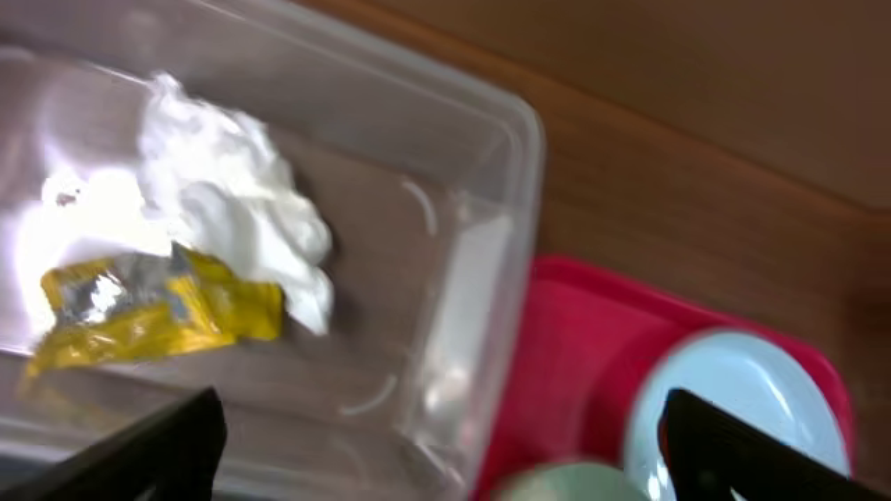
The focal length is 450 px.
<question>teleop check: sideways distance from claw to the white tissue?</question>
<answer>10.5 centimeters left.</answer>
<question>find the forward offset of the white tissue from the fingertips along the gripper's pointing direction</question>
<answer>About 13.0 centimeters.</answer>
<question>Up-down offset from the TCP line to the white tissue, per the wrist camera?</question>
<answer>0.3 centimeters up.</answer>
